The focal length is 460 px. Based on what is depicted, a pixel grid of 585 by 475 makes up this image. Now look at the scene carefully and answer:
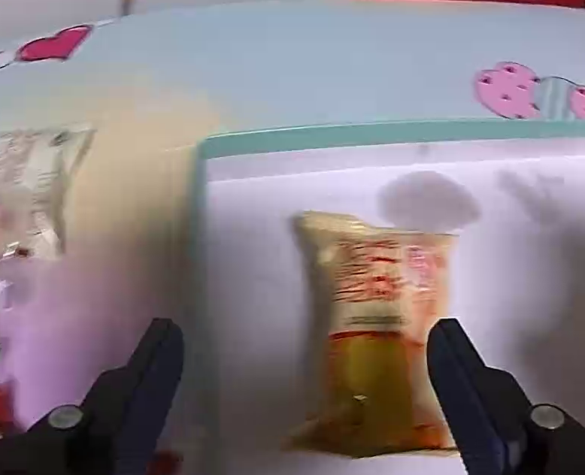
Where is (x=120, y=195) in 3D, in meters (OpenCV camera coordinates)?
(-0.086, -0.020, 0.220)

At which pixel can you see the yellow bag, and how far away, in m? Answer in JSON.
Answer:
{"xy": [380, 331], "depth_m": 0.153}

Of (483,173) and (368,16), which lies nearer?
(483,173)

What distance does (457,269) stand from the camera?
0.694 feet

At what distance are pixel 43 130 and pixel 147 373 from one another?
19.5 centimetres

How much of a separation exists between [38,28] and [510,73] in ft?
1.238

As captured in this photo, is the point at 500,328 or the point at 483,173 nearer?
the point at 500,328

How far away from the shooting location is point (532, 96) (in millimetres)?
286

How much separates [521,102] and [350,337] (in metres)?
0.226

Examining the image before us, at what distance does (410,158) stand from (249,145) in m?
0.086

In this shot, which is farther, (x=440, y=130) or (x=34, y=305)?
(x=440, y=130)

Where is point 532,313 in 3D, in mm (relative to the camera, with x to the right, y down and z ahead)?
(116, 38, 201)

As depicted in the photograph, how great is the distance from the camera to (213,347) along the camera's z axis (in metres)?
0.187

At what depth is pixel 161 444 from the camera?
165 mm

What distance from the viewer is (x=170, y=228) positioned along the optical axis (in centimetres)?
21.3

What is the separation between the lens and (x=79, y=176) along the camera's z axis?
22.4 centimetres

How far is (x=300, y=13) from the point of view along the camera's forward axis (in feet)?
1.028

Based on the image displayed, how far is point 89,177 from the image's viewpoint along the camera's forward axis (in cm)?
22.4
